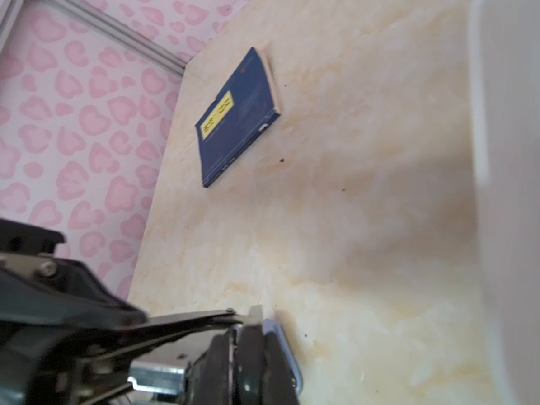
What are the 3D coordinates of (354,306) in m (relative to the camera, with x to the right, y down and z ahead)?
(0.066, 0.077, 0.257)

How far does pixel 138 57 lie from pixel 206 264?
0.63 meters

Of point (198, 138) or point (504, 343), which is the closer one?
point (504, 343)

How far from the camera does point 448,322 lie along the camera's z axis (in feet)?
0.68

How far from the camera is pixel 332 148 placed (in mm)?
316

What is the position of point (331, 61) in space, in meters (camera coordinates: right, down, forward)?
(0.070, -0.152, 0.346)

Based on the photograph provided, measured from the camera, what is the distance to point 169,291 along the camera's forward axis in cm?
51.6

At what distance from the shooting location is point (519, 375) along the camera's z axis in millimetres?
130

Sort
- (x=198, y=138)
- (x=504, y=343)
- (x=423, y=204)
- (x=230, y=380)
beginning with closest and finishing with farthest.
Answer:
1. (x=230, y=380)
2. (x=504, y=343)
3. (x=423, y=204)
4. (x=198, y=138)

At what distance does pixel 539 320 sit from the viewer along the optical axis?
0.15m

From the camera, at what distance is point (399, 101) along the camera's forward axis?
10.64 inches

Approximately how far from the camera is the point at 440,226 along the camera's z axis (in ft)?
0.73

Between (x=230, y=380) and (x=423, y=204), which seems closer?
(x=230, y=380)

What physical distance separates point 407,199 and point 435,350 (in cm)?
9.6

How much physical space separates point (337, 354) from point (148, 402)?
0.20m

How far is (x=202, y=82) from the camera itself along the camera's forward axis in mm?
654

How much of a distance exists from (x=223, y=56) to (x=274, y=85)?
0.24m
